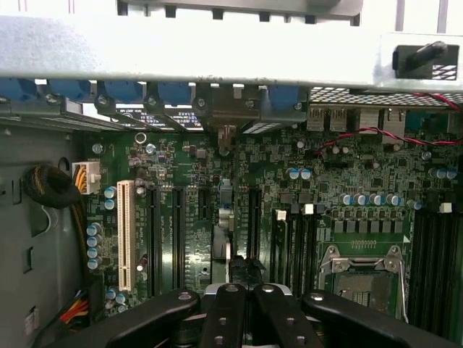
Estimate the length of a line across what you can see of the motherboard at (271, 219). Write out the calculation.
Physical size: about 27.9 cm
Edge pixels: (87, 217), (423, 222)
Size in pixels = sqrt((423 - 87)^2 + (222 - 217)^2) = 336 px
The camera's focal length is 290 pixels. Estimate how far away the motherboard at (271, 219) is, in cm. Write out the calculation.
Distance = focal length * physical size / size in pixels = 290 * 27.9 / 336 = 24.1 cm
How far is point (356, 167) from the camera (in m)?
0.236
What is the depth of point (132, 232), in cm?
22.3
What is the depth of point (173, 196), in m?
0.229
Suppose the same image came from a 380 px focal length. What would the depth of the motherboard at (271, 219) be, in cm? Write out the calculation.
Distance = focal length * physical size / size in pixels = 380 * 27.9 / 336 = 31.6 cm
